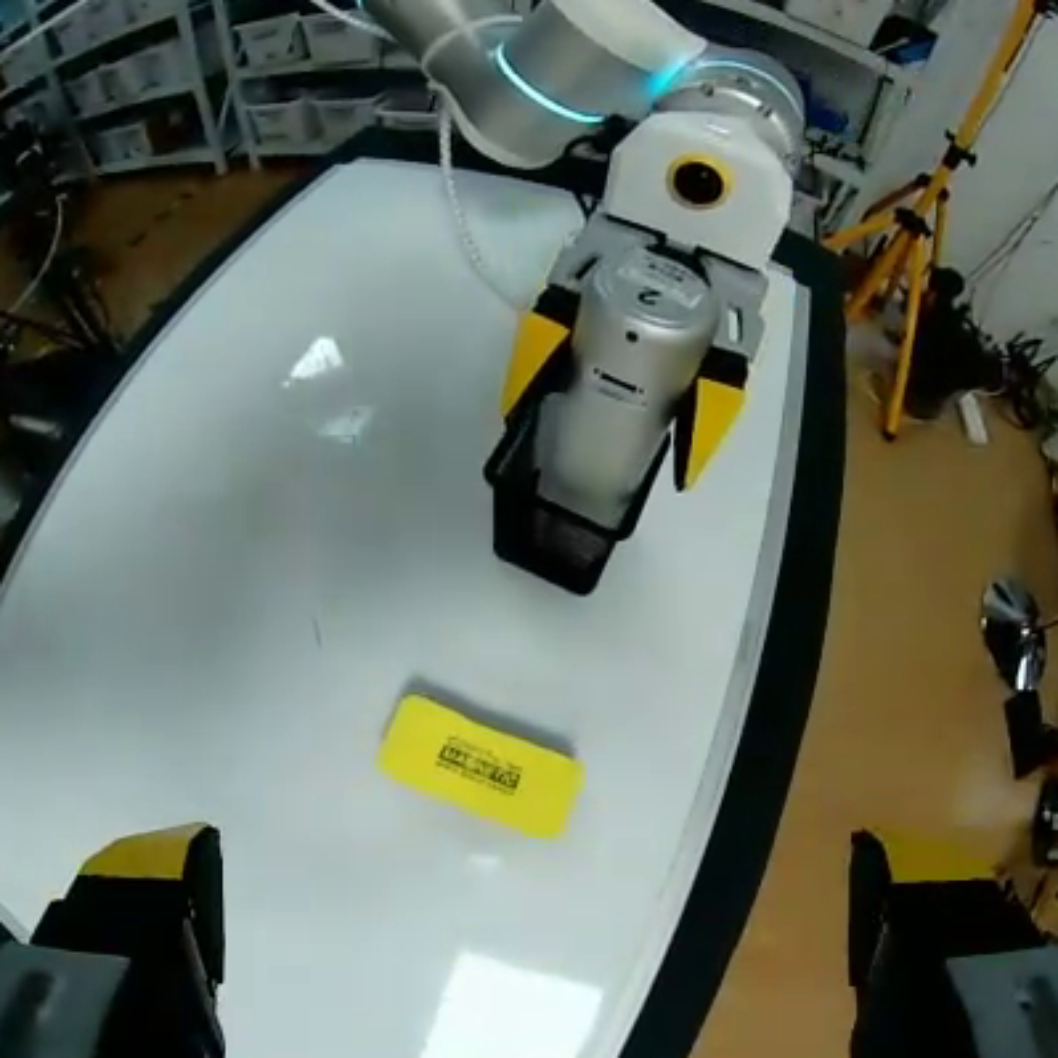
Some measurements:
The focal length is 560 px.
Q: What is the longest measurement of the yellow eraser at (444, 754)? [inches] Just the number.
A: 4.3
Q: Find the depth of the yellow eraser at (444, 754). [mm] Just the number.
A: 296
